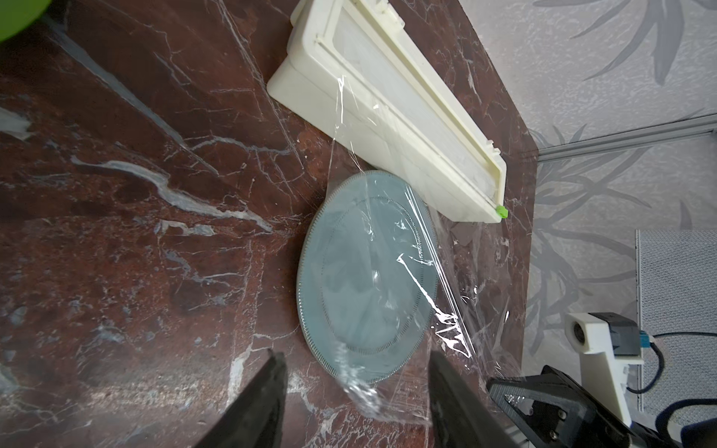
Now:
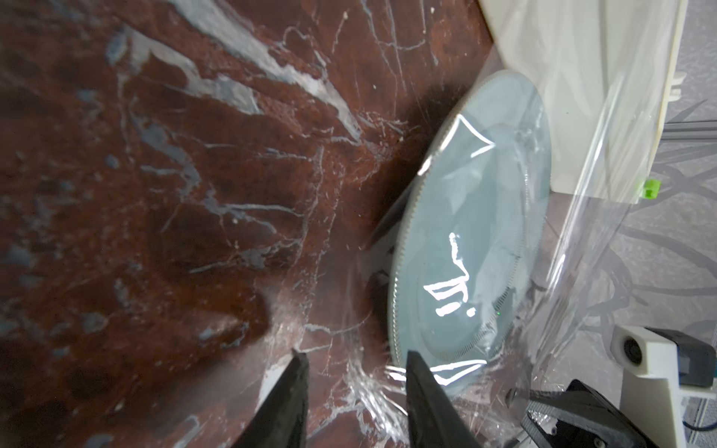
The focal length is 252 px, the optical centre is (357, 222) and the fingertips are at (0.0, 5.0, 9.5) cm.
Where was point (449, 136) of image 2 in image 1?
[322, 214]
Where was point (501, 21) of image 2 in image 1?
[353, 146]
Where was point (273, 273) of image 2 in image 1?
[230, 307]
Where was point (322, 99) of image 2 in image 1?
[246, 218]
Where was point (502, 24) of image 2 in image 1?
[354, 147]
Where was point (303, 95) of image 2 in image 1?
[236, 220]
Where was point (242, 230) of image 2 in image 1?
[211, 287]
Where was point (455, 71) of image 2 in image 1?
[329, 178]
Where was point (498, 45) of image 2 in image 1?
[358, 156]
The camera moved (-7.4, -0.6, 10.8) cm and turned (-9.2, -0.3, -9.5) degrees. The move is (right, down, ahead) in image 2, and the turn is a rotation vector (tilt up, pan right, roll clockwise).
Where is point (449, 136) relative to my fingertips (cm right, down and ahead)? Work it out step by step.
In image 1: (322, 214)
Lens distortion: small
Corrected for the turn = (322, 214) rotated by (9.2, 0.3, 9.5) degrees = (328, 167)
Shift in x = 328 - 449 = -121 px
Pixels from centre = 328 - 357 = -29 px
Depth = (focal length * move right - pixels from centre * move ahead) / shift = (252 * (-7.4) - (-29) * 10.8) / (-121) = (-1864.8 - (-313.2)) / (-121) = -1551.6 / (-121) = 12.8 cm
Right of the camera ~ 4.7 cm
Down from the camera ~ -4.1 cm
From the fingertips = (right, down, depth) - fingertips = (4.7, -4.1, 12.8) - (0.0, 5.0, 9.5) = (4.7, -9.1, 3.3) cm
Would closing now pinch that exact spot? no
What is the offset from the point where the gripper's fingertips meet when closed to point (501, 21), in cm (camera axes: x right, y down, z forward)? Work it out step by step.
In image 1: (353, 146)
Lens distortion: small
Corrected for the turn = (353, 146) rotated by (9.2, 0.3, 9.5) degrees = (371, 100)
Shift in x = 371 - 501 = -130 px
Pixels from centre = 371 - 357 = 14 px
Depth = (focal length * move right - pixels from centre * move ahead) / shift = (252 * (-7.4) - 14 * 10.8) / (-130) = (-1864.8 - 151.2) / (-130) = -2016 / (-130) = 15.5 cm
Right of the camera ~ 8.9 cm
Down from the camera ~ -11.6 cm
From the fingertips = (right, down, depth) - fingertips = (8.9, -11.6, 15.5) - (0.0, 5.0, 9.5) = (8.9, -16.6, 6.0) cm
Would closing now pinch that exact spot? no
